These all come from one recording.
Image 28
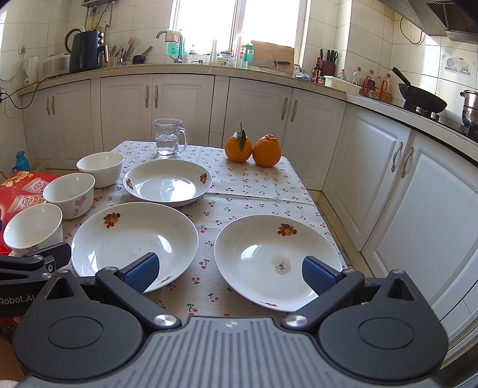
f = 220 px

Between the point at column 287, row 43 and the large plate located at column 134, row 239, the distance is 189 centimetres.
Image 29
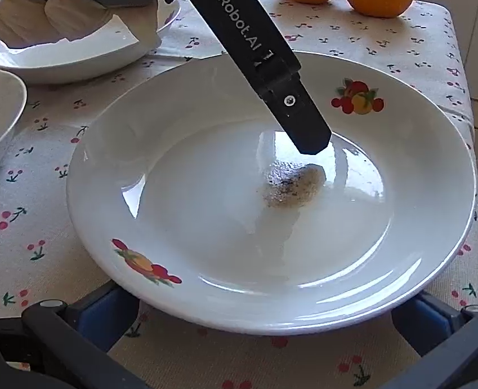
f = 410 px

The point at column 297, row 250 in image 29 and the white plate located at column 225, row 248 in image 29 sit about 3 centimetres from each other.
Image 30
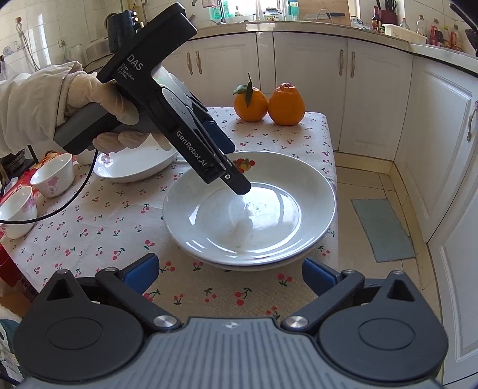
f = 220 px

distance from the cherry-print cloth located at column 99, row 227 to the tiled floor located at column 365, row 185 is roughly 125 centimetres
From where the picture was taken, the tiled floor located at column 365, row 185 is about 108 centimetres away.
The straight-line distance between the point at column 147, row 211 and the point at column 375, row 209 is 107 centimetres.
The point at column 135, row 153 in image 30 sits 42 centimetres from the camera.
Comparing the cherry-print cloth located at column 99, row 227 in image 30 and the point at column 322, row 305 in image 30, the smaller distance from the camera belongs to the point at column 322, row 305 in image 30.
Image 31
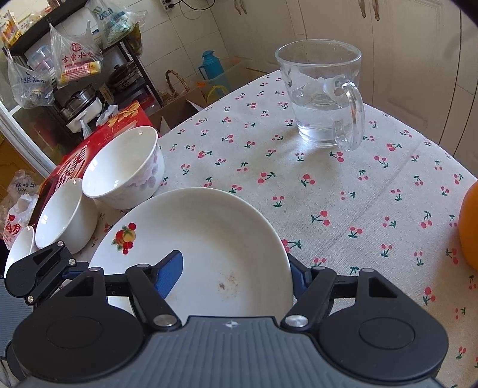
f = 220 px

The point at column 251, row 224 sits 15 centimetres from the camera.
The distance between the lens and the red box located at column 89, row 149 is 48 centimetres.
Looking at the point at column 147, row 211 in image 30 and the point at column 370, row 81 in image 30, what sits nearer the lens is the point at column 147, row 211 in image 30.
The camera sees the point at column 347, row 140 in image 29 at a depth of 20 centimetres.
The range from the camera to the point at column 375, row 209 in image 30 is 95 centimetres.
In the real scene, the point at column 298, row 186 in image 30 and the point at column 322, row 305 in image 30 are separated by 20 centimetres, point to point.
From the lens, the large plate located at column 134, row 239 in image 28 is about 31 centimetres away.
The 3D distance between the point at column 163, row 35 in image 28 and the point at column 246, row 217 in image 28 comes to 158 centimetres.
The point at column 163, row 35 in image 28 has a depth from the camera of 119 centimetres.
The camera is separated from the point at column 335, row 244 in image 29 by 16 centimetres.
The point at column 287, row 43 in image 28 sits 144 centimetres from the camera.
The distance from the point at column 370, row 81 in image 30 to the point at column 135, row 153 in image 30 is 113 centimetres.
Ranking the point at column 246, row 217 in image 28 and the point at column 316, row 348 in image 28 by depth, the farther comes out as the point at column 246, row 217 in image 28.
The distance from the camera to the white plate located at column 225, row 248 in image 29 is 16 centimetres.
